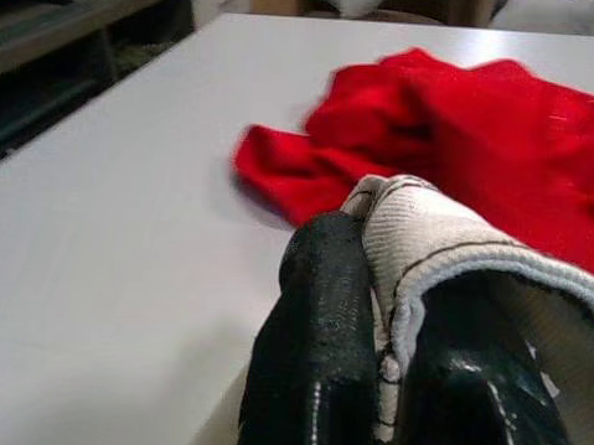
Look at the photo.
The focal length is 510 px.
**The spot at 217,186 — depth?**
The spot at 217,186 sits about 332 millimetres away.

**closer to camera: the spot at 77,361 or the spot at 569,280?**
The spot at 569,280 is in front.

**Distance of the spot at 191,189 from the lens?**
About 331 millimetres.

**I'm wondering how far the spot at 520,159 is from the spot at 191,189.**
I'd say 200 millimetres.

**which is nearer, the spot at 520,159 or the spot at 106,422**
The spot at 106,422 is closer to the camera.

**Range to the spot at 165,384?**
210 millimetres or so.

